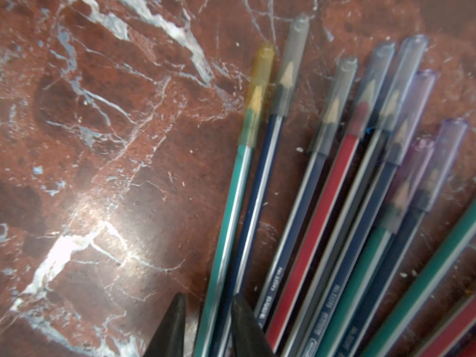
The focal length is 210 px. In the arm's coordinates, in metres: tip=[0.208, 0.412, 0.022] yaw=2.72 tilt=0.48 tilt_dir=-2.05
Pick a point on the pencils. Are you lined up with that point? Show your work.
Pencils: at (323, 222)
Going straight down, the gripper lands at: (208, 295)
Error right in the image: about 0.056 m
Error up in the image: about 0.034 m
Image right, in the arm's axes = (cos(yaw), sin(yaw)) = (cos(2.72), sin(2.72)) = (-0.912, 0.409)
Image up, in the arm's axes = (-sin(yaw), cos(yaw)) = (-0.409, -0.912)
Move = error right * image right + error up * image up = 0.056 * (-0.912, 0.409) + 0.034 * (-0.409, -0.912) = (-0.065, -0.008) m
Target = tip + move = (0.208, 0.412) + (-0.065, -0.008) = (0.143, 0.404) m
Length of the move = sqrt((-0.065)^2 + (-0.008)^2) = 0.065 m
Lined up (within 0.02 m)? 0.065 >= 0.02, so no
